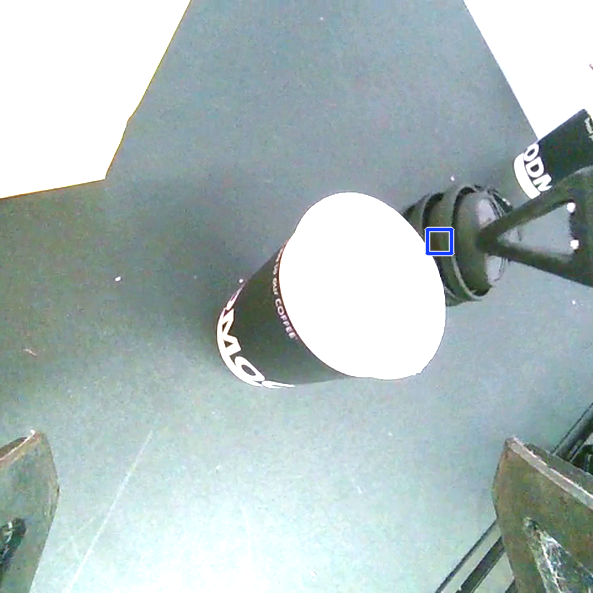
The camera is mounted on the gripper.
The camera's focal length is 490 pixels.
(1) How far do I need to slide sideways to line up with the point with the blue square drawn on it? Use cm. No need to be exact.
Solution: right: 11 cm
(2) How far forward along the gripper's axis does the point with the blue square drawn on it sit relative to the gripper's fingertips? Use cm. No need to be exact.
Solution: 25 cm
